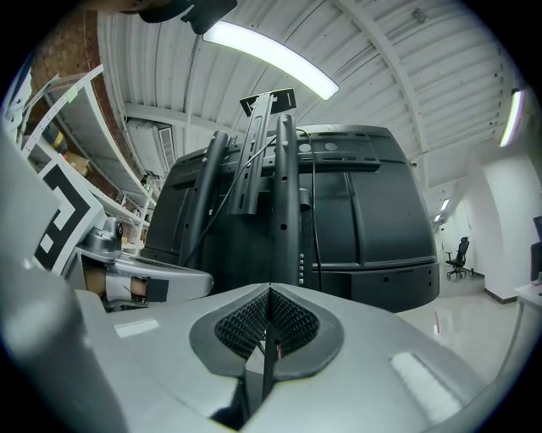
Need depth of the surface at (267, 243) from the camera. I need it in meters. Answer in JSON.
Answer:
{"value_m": 0.292}
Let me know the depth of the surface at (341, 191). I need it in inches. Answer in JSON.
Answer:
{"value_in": 12.5}
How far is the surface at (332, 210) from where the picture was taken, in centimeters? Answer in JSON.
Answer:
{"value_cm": 30.8}
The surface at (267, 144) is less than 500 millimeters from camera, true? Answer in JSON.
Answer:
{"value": true}
